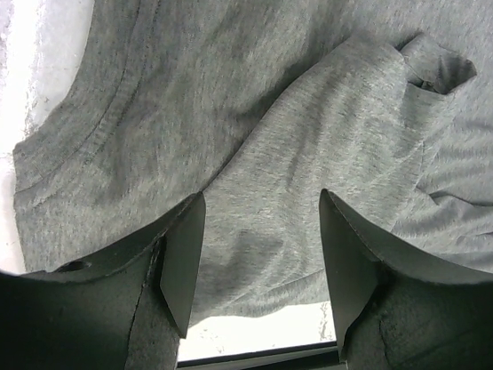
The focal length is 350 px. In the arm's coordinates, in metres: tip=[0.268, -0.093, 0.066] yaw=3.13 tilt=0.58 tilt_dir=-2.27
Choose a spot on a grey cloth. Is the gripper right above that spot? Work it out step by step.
Grey cloth: pixel (202, 32)
Spot straight below the gripper: (221, 149)
Error right in the image ≈ -0.007 m
Error up in the image ≈ 0.064 m
Image right, in the arm's axes = (cos(yaw), sin(yaw)) = (cos(3.13), sin(3.13)) = (-1.000, 0.012)
Image up, in the arm's axes = (-sin(yaw), cos(yaw)) = (-0.012, -1.000)
Move = error right × image right + error up × image up = -0.007 × (-1.000, 0.012) + 0.064 × (-0.012, -1.000) = (0.006, -0.064) m
Target = tip + move = (0.268, -0.093) + (0.006, -0.064) = (0.274, -0.157) m
Distance to move = √(0.006² + (-0.064)²) = 0.064 m
Lined up (within 0.02 m)? 0.064 ≥ 0.02, so no
